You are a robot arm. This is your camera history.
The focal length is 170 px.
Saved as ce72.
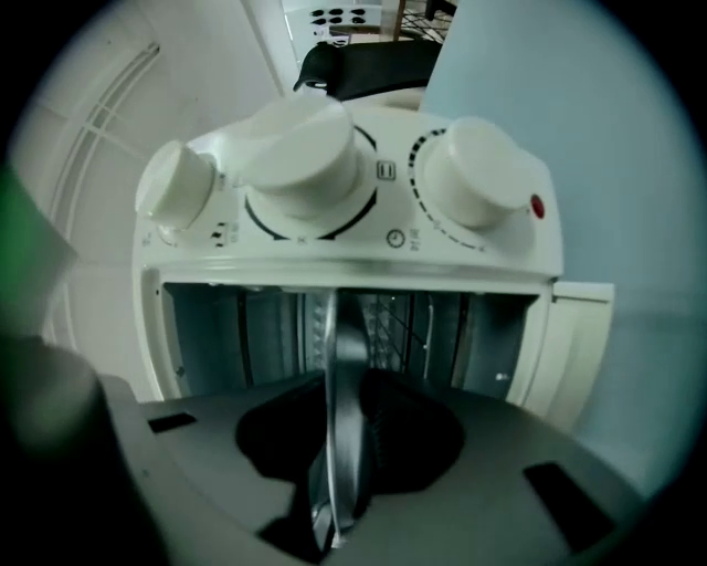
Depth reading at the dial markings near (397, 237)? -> 5.3 centimeters or so.
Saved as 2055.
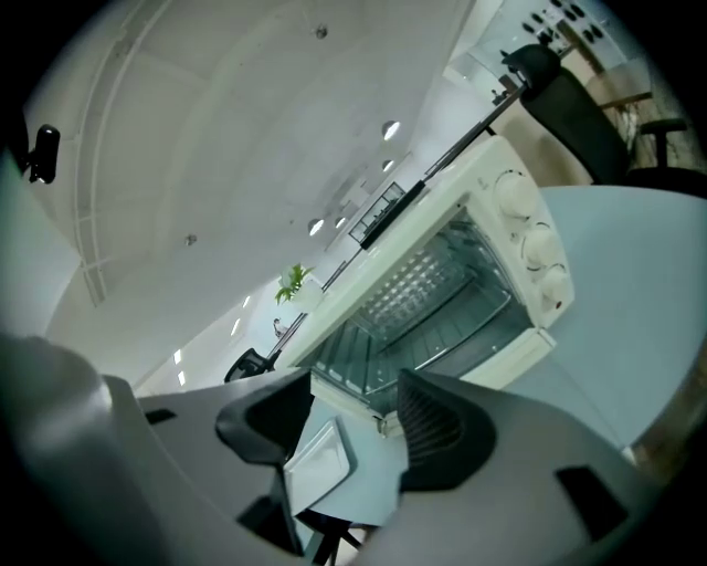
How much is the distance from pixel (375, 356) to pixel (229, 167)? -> Around 351.7 centimeters.
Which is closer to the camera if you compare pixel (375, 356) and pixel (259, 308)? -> Pixel (375, 356) is nearer the lens.
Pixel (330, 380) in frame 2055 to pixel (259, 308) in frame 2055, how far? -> Approximately 617.3 centimeters.
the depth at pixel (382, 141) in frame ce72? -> About 4.9 centimeters from the camera.
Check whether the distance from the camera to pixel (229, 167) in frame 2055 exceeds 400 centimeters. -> No.
